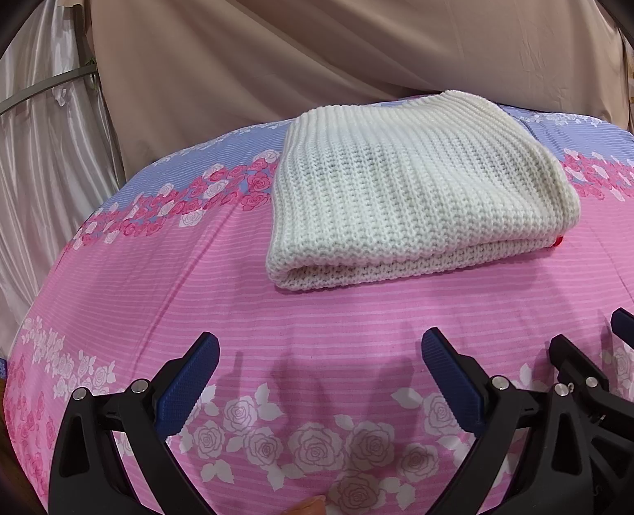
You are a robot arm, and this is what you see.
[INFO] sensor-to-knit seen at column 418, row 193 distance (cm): 12.9
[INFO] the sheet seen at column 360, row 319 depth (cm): 13.3
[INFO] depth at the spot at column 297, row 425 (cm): 10.0
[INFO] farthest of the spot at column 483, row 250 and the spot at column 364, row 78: spot at column 364, row 78
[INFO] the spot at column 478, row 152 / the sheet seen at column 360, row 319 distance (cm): 13.9
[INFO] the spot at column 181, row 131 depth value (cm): 51.6
